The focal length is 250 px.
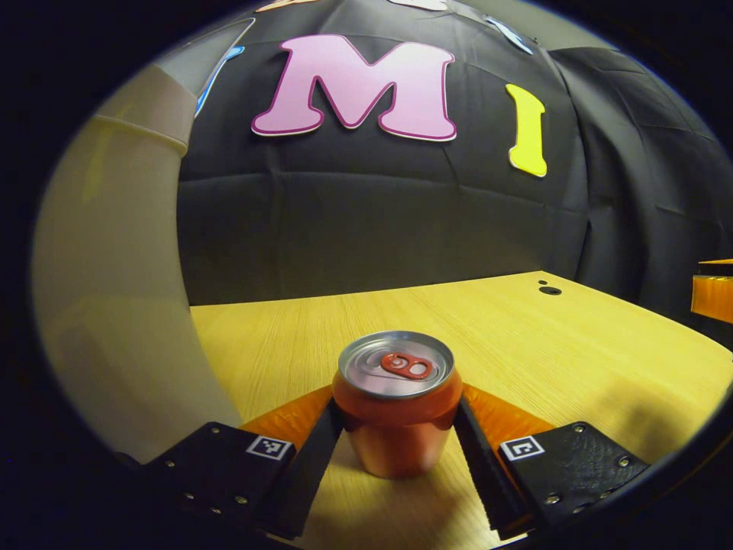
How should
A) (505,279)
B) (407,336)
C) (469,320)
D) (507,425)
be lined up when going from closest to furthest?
(507,425)
(407,336)
(469,320)
(505,279)

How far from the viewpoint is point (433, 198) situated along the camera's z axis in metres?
0.423

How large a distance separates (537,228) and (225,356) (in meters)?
0.717

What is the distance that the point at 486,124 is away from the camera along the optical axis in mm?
374

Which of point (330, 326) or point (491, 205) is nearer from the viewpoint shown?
point (330, 326)

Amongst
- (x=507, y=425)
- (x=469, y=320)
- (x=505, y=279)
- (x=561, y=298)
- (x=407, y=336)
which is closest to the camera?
(x=507, y=425)

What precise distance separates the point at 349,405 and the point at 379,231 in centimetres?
36.9

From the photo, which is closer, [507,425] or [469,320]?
[507,425]

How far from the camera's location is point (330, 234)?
41.3 cm

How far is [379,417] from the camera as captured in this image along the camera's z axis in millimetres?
87

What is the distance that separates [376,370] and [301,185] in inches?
14.12

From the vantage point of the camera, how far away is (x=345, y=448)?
0.489ft

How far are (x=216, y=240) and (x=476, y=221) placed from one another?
0.502m

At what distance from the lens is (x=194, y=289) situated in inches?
15.45

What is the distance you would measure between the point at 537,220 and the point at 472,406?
598 millimetres

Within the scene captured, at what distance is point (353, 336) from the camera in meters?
0.325

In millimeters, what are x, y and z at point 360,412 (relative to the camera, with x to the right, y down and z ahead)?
(-4, 67, 91)

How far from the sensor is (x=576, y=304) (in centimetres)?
35.7

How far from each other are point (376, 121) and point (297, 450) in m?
0.467

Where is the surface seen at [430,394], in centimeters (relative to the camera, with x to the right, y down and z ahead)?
(2.6, 5.8, 9.1)

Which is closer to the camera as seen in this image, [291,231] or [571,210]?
[291,231]

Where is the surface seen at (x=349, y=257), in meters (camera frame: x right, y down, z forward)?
(-0.031, -0.035, 0.439)

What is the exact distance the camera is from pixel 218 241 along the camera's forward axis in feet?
1.217
